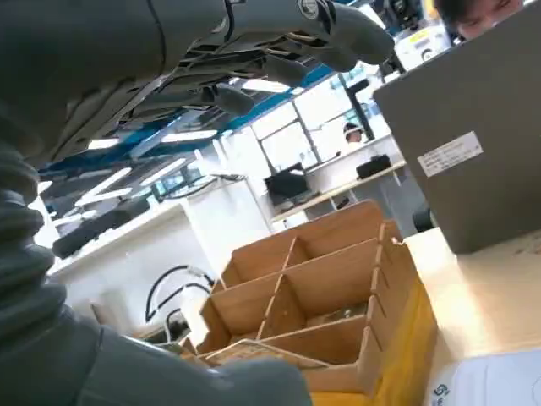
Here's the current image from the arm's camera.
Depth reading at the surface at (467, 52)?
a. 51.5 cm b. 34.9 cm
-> b
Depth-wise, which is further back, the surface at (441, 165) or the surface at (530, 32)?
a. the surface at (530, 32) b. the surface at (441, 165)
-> b
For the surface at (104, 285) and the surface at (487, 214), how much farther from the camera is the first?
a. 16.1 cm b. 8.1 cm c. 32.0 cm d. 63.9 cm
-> d
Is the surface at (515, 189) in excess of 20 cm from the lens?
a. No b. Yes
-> b
